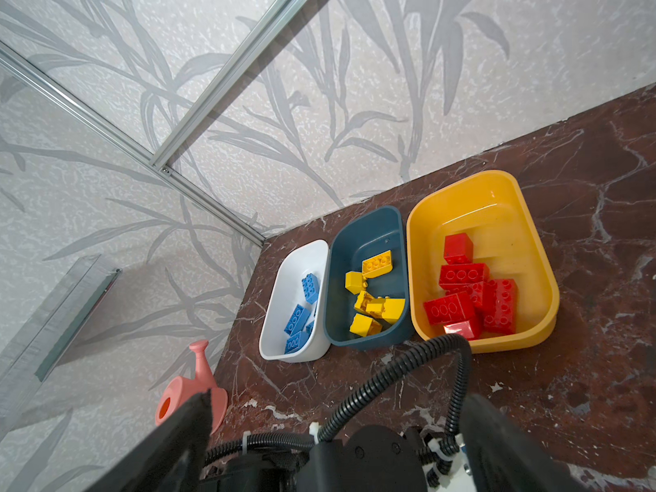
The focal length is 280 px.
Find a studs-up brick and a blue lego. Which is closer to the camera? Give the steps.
Studs-up brick: at (376, 265), depth ≈ 53.3 cm
Blue lego: at (310, 281), depth ≈ 64.4 cm
Comparison: 53.3 < 64.4
Closer: studs-up brick
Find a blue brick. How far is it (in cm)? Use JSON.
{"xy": [299, 335], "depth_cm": 56.2}
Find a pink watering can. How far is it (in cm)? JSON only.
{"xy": [182, 388], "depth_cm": 59.7}
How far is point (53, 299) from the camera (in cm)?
60.2
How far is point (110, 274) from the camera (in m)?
0.65
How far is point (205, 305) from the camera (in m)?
0.87
